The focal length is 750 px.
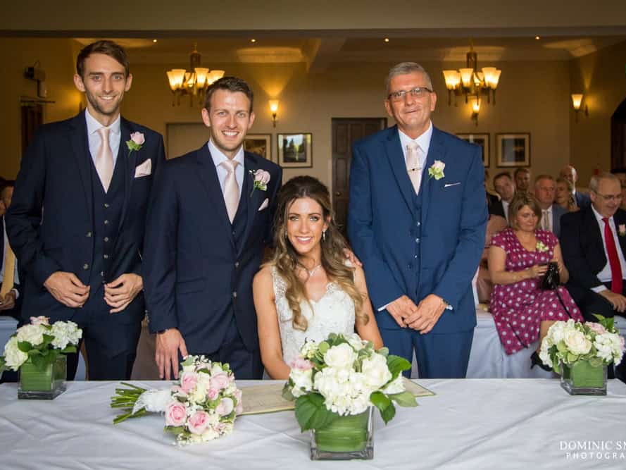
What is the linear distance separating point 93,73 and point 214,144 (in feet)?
1.76

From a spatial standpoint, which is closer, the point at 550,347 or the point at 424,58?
the point at 550,347

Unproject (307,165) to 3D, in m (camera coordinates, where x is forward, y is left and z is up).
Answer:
(14.19, 0.11, 1.33)

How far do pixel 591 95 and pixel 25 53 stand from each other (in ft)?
30.3

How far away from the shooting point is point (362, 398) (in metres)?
1.79

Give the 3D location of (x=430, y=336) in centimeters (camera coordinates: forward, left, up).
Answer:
(318, -50, -43)

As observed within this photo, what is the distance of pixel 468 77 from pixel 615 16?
3762 mm

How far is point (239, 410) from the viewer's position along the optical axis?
84.8 inches

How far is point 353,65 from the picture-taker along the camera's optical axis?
14.0 metres

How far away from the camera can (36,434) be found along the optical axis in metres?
2.09

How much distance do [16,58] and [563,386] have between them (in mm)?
8571

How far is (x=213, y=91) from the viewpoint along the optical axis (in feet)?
9.62

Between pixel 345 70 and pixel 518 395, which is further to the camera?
pixel 345 70

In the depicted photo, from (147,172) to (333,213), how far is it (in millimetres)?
804

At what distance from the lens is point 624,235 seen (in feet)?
19.2

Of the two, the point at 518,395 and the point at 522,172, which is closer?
the point at 518,395

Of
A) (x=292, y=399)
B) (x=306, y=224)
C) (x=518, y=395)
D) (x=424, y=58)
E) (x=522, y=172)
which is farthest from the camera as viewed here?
(x=424, y=58)

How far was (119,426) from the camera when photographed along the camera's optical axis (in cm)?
214

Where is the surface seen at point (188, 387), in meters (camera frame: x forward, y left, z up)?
(2.01, 0.34, -0.41)

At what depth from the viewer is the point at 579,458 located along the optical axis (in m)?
1.88

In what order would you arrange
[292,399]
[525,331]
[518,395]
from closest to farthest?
[292,399]
[518,395]
[525,331]

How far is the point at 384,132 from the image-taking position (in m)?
3.34

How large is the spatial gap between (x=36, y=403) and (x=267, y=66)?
12.2 m
